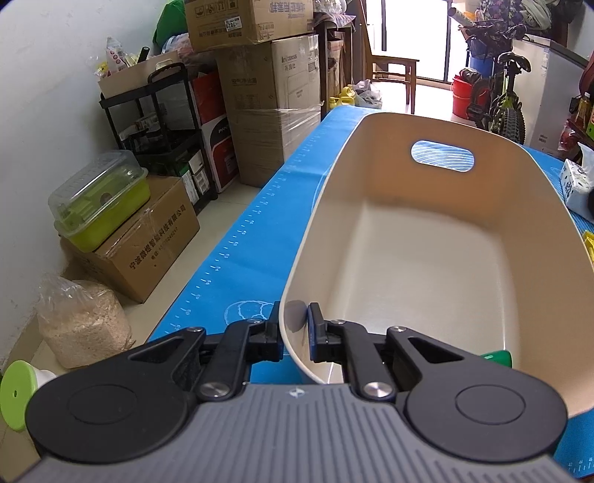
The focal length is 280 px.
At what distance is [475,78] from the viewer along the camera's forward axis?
1.44m

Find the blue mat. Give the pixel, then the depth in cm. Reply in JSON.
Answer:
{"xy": [259, 230], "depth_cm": 32.4}

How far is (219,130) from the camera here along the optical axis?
1.02 m

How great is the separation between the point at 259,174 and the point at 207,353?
1108 millimetres

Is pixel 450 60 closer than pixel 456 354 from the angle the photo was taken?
No

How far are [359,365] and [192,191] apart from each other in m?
1.07

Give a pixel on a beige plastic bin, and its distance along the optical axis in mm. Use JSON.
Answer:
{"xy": [426, 260], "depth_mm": 270}

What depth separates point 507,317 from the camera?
0.21 meters

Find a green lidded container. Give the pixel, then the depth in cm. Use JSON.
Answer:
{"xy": [100, 207], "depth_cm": 64.6}

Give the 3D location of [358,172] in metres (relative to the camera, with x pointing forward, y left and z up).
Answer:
(0.263, -0.059, 0.069)

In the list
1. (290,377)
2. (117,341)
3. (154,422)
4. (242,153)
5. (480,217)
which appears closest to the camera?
(154,422)

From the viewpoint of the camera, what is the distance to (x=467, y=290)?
0.24 m

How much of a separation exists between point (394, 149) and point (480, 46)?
1.38 metres

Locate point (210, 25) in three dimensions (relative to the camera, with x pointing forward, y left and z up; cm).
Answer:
(63.2, 27.5, 67.8)

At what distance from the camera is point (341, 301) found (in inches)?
9.48

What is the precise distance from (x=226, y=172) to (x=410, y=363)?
118.2 centimetres

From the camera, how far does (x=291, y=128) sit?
0.98 metres

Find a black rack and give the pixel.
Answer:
(160,137)

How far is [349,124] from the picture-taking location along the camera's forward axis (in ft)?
1.75

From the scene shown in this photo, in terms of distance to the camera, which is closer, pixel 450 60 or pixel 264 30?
pixel 264 30

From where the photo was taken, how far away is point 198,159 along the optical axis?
3.297 ft
